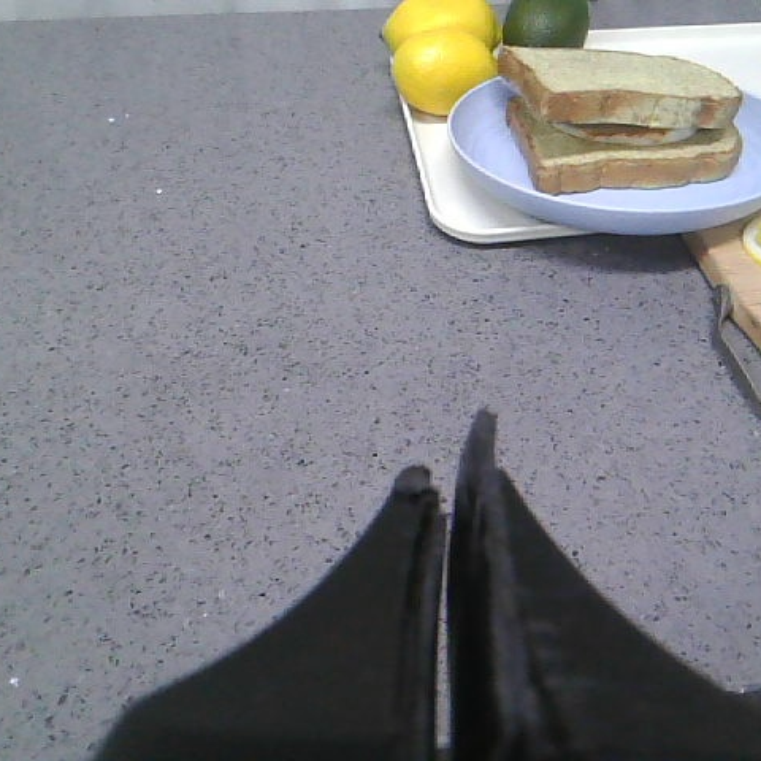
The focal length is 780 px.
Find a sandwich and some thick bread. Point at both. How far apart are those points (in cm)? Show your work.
Sandwich: pixel (598, 118), depth ≈ 45.3 cm
Thick bread: pixel (574, 86), depth ≈ 44.9 cm
Offset in the image plane ≈ 2.2 cm
Depth offset = 45.3 − 44.9 = 0.4 cm
Total distance = √(offset in the image plane² + depth offset²) = √(2.2² + 0.4²) = 2.2 cm
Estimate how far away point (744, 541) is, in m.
0.330
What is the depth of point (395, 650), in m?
0.066
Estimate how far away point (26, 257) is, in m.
0.451
